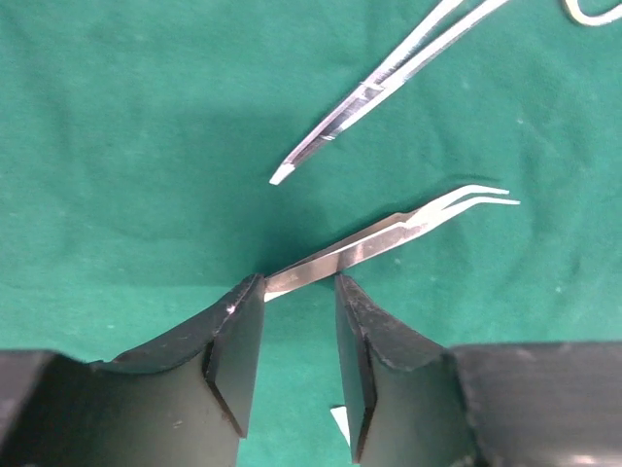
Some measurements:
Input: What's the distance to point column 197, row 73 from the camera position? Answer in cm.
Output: ~11.0 cm
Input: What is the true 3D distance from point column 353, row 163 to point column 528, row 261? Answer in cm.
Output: ~8.4 cm
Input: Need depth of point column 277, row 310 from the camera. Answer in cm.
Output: ~15.9 cm
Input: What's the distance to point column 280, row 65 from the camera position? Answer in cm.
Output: ~11.0 cm
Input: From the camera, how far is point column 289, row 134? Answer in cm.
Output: ~12.1 cm
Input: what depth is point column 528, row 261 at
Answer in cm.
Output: ~15.2 cm
